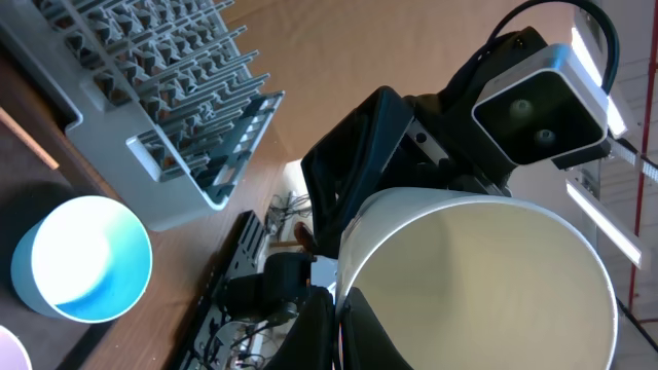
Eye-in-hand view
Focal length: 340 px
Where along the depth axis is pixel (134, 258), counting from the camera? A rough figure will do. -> 37 centimeters
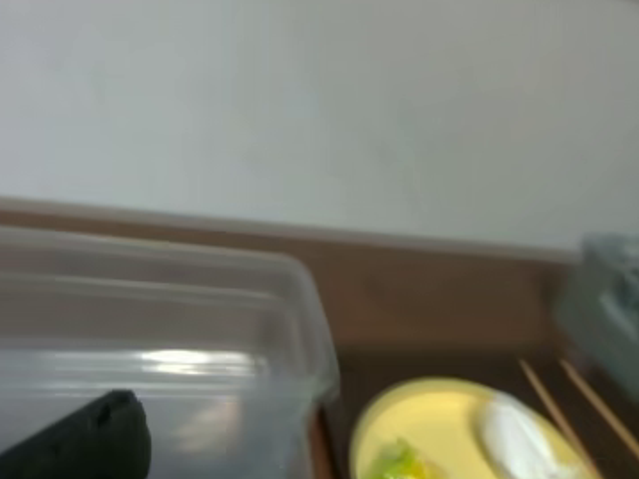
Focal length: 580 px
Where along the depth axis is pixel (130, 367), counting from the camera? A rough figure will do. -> 44 centimeters
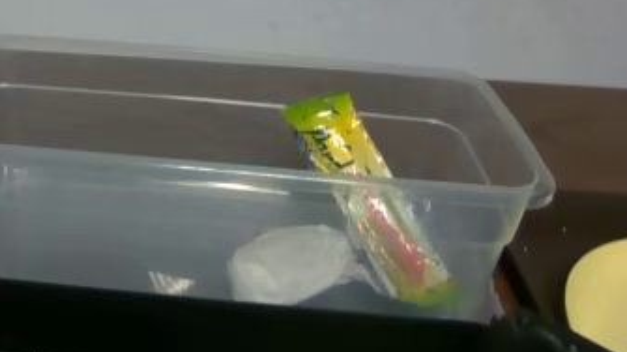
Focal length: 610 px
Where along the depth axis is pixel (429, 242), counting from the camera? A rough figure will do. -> 30 centimeters
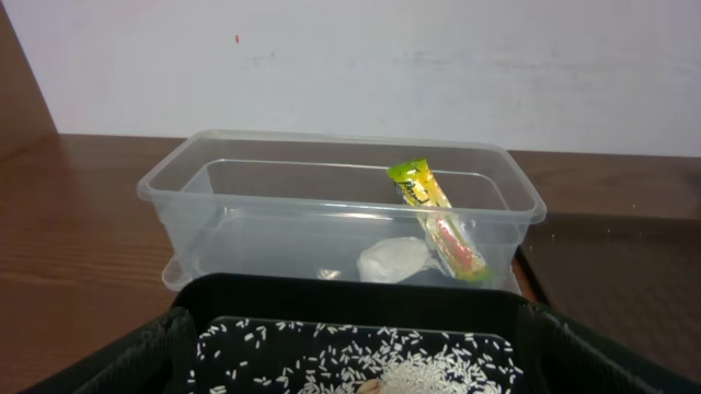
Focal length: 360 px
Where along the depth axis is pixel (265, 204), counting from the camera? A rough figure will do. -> 27 centimeters
